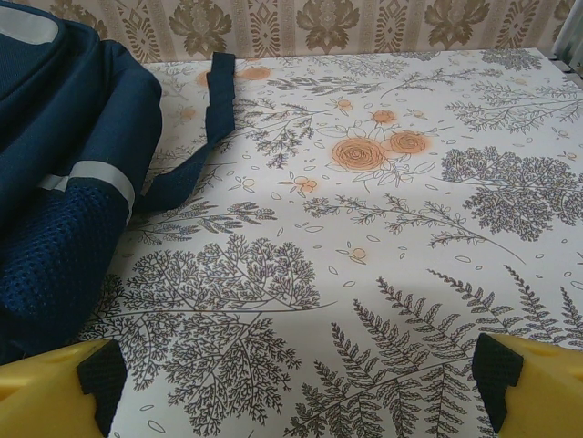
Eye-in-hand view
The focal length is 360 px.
the surface at column 138, row 405 range from camera - 157 millimetres
the surface at column 104, row 61 z distance from camera - 232 millimetres
the surface at column 270, row 71 range from camera - 363 millimetres
the surface at column 465, row 345 camera range - 170 millimetres
estimated depth of the surface at column 203, row 62 - 383 millimetres
the surface at column 393, row 175 → the surface at column 270, row 71 length - 189 millimetres
